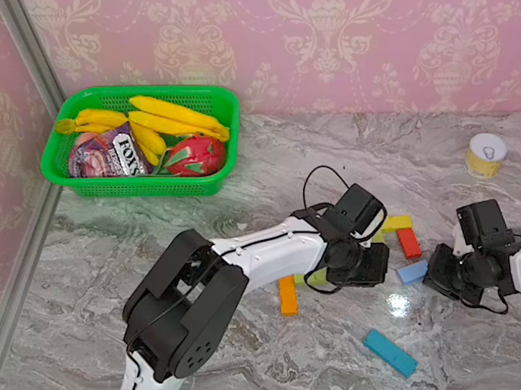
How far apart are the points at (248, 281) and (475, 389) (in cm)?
51.7
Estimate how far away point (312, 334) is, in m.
0.914
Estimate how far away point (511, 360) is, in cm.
88.5
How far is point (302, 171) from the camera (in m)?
1.140
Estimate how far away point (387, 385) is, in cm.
86.2
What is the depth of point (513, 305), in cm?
94.7
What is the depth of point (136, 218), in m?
1.066
